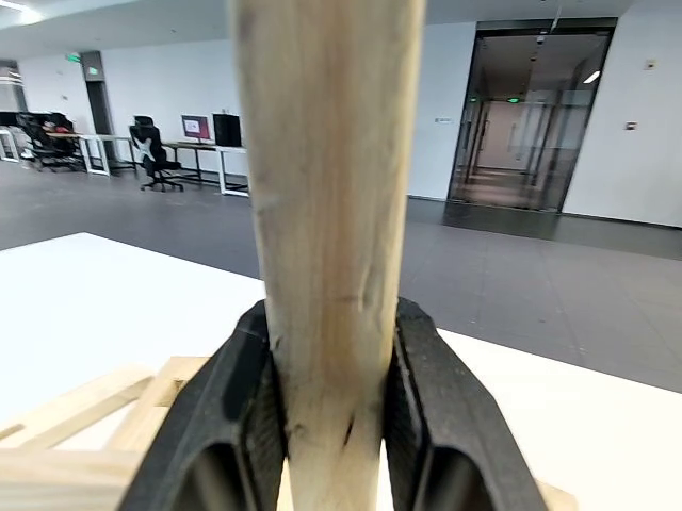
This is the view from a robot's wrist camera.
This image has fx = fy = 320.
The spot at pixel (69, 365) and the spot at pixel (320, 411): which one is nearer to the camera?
The spot at pixel (320, 411) is closer to the camera.
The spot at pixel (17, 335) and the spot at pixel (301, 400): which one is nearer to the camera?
The spot at pixel (301, 400) is closer to the camera.
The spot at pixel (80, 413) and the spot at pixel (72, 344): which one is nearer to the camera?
The spot at pixel (80, 413) is closer to the camera.
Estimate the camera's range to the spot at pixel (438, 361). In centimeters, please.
That's 6.3 cm.
